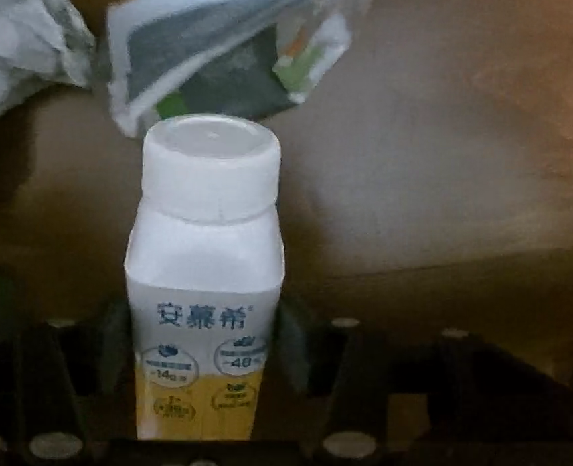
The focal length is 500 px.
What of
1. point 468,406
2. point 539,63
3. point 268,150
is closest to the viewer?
point 468,406

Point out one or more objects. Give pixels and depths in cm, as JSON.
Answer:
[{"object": "green-grey snack wrapper", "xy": [235, 31], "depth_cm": 19.2}]

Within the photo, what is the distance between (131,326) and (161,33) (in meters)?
0.127

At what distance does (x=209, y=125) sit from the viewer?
12.0cm

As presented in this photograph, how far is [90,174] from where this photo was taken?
8.23 inches

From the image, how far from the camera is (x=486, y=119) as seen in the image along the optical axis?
0.717 feet

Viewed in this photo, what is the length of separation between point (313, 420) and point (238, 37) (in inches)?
7.08

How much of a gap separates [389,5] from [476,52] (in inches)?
1.88

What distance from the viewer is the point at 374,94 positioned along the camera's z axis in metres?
0.213

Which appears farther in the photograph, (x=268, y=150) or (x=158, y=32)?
(x=158, y=32)

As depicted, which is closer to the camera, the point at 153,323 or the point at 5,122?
the point at 153,323

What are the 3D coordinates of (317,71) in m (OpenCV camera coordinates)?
(0.015, -0.070, 0.208)

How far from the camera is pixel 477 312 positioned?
9.14 inches

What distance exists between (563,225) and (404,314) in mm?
97

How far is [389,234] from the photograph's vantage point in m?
0.222

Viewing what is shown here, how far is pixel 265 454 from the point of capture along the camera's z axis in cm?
6.0

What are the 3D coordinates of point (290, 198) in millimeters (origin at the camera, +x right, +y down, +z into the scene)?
(2, -15, 217)

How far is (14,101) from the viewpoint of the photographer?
7.23 inches
